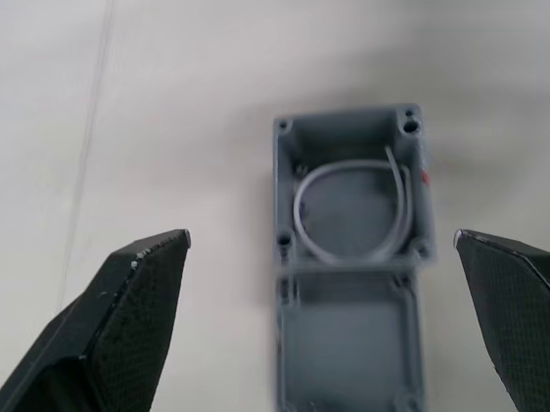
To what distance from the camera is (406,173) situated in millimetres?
179

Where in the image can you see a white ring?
(349, 212)

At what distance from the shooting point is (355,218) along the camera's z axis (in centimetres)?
18.5

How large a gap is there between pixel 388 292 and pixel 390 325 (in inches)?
0.59

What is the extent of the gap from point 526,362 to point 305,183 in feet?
0.433

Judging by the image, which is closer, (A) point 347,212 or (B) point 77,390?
(B) point 77,390

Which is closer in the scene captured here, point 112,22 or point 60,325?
point 60,325

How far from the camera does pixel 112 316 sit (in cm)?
6.2

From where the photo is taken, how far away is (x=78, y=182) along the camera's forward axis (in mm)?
272

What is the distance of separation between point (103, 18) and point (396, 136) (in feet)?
0.863

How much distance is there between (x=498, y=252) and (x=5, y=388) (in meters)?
0.091

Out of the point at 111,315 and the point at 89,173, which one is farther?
the point at 89,173

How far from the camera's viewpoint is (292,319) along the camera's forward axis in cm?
18.4

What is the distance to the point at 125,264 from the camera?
0.072 meters

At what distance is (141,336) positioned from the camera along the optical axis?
7.0cm

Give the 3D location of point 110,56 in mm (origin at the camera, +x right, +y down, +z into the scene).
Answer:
(-126, -114, 297)

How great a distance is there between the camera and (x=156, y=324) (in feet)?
0.252

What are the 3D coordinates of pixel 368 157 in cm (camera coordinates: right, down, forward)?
(4.7, -2.5, 19.2)
